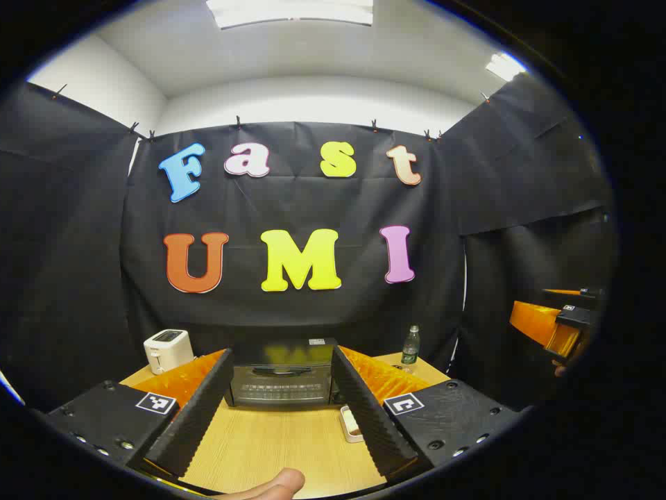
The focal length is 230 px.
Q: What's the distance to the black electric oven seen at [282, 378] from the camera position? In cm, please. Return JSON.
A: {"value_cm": 41.8}
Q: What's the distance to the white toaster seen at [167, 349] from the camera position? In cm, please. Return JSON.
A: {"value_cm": 46.2}
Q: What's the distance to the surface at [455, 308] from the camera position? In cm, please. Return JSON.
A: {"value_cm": 93.8}
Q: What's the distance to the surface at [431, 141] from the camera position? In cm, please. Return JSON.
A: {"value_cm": 107.5}
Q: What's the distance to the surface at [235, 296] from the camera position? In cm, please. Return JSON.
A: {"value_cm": 77.8}
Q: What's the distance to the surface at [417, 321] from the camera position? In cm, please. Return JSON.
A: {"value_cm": 93.1}
